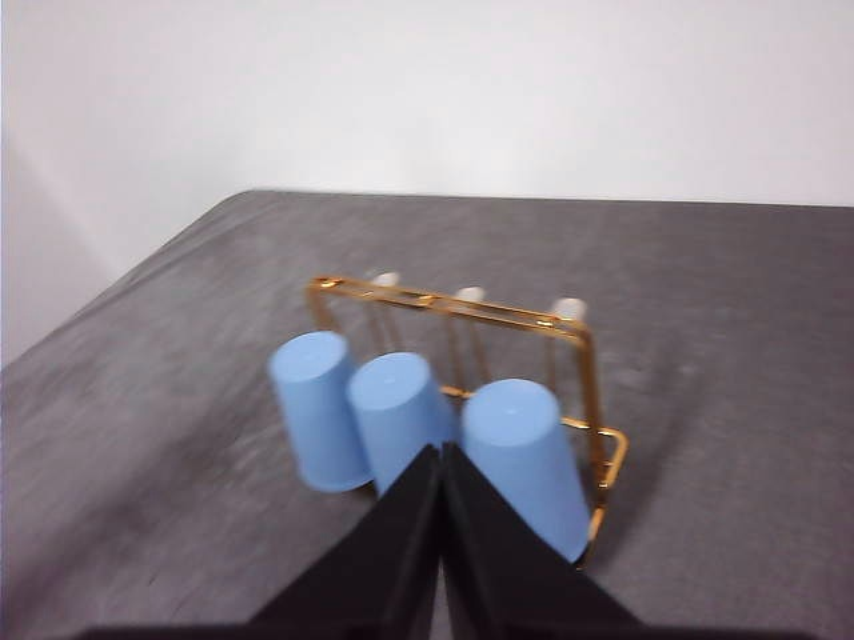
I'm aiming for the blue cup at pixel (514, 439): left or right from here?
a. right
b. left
a.
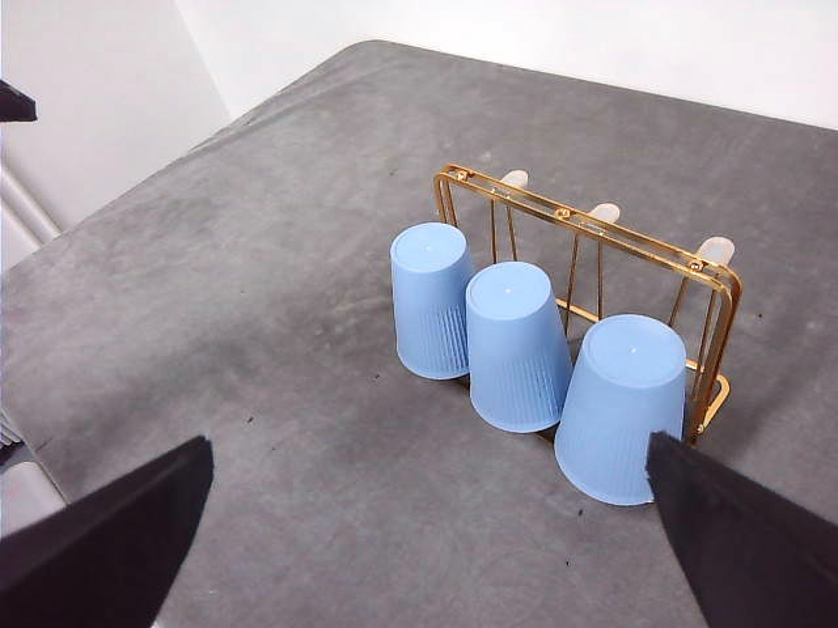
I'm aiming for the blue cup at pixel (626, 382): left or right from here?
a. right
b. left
a.
